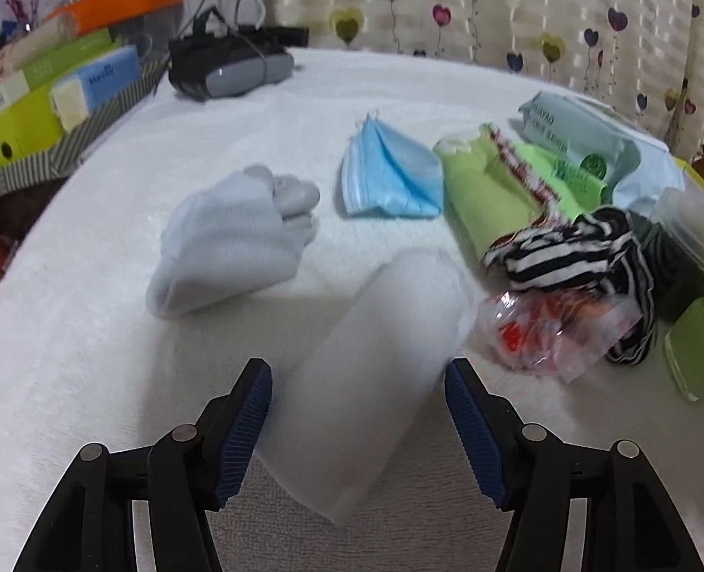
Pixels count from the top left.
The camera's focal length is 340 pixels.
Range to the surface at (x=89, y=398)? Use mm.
I'd say 112mm.
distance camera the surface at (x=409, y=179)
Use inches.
I'd say 6.9in.
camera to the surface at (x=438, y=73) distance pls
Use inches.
15.2in.
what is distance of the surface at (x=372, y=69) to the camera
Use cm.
Somewhere near 38.2cm.
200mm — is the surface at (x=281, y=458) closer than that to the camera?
Yes
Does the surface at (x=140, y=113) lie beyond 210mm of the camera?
Yes
